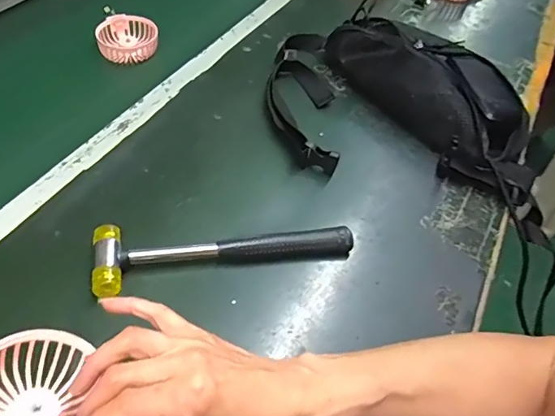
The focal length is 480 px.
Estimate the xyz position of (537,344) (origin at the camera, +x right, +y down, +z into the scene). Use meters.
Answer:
(0.189, 0.098, 0.388)

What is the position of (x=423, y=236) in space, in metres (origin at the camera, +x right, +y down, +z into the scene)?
(0.145, 0.027, 0.510)

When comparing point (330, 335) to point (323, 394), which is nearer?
point (323, 394)

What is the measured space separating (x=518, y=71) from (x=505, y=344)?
49.6cm

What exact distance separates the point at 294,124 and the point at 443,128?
0.556 feet

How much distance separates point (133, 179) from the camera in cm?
49.0

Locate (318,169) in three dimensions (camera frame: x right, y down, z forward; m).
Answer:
(0.043, -0.044, 0.535)

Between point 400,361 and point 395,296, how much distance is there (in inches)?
4.10

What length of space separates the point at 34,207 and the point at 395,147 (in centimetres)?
41.6

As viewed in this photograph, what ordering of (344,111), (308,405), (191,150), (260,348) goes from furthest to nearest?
1. (344,111)
2. (191,150)
3. (260,348)
4. (308,405)

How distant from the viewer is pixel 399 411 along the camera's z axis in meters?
0.346

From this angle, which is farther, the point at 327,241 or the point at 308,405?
the point at 327,241

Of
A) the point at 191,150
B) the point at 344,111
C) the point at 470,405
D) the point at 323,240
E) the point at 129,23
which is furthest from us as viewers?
the point at 129,23

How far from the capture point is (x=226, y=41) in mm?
689

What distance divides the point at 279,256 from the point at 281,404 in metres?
0.164

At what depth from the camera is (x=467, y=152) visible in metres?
0.550

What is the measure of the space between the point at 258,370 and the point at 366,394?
75 mm

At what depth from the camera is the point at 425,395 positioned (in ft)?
1.138

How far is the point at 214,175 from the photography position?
506 millimetres

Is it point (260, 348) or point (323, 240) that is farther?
point (323, 240)

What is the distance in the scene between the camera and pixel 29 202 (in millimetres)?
465

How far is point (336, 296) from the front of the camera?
1.469 ft

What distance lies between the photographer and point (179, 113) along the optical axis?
22.16 inches
